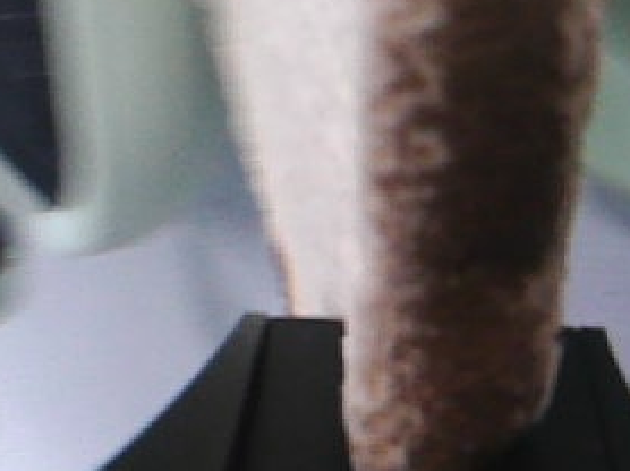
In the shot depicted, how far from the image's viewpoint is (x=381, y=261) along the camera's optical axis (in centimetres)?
7.9

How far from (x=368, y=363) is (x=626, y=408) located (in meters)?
0.027

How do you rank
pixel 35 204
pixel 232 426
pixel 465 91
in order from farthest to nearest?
pixel 35 204 > pixel 232 426 > pixel 465 91

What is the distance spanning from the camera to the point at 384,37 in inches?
2.73

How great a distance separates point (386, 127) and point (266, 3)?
0.276 feet

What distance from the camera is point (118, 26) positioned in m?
0.206

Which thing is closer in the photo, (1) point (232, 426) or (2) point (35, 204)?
(1) point (232, 426)

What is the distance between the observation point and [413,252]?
0.252 feet

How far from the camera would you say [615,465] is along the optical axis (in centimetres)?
9.1

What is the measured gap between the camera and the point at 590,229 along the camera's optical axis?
197 mm

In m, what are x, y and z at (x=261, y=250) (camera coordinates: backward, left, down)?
(-0.306, 0.014, 0.004)

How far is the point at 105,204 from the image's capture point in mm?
225

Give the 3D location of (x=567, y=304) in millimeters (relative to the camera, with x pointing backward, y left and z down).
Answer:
(-208, -47, 13)

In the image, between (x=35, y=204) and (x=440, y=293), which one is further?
(x=35, y=204)

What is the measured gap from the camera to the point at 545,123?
7.1 centimetres

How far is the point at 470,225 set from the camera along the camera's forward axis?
0.075 metres

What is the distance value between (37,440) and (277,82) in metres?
0.410

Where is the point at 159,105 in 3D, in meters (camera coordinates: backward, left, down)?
(-0.218, 0.030, -0.025)

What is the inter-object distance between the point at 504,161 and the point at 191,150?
6.28 inches

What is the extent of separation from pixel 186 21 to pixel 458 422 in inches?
5.65

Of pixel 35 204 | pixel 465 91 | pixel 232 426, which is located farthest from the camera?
pixel 35 204
